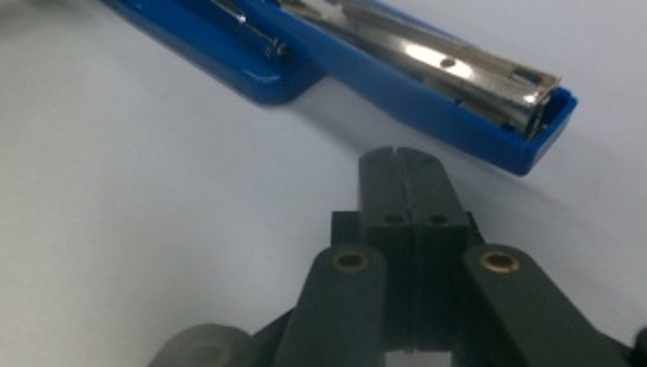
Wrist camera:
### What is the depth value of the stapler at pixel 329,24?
The camera is 13.7 centimetres from the stapler at pixel 329,24.

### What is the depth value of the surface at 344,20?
The camera is 13.6 centimetres from the surface at 344,20.

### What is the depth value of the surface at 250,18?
The camera is 15.8 centimetres from the surface at 250,18.

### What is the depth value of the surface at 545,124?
The camera is 10.8 centimetres from the surface at 545,124.

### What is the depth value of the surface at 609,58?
The camera is 16.7 centimetres from the surface at 609,58.

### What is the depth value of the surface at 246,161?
The camera is 14.9 centimetres from the surface at 246,161.

